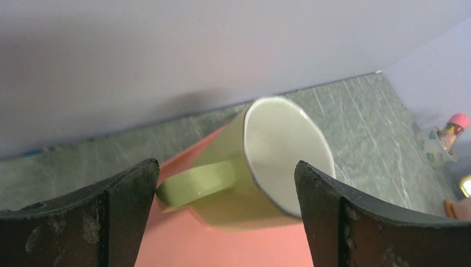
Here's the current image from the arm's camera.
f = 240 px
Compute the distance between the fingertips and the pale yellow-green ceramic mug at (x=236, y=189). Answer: 0.7 inches
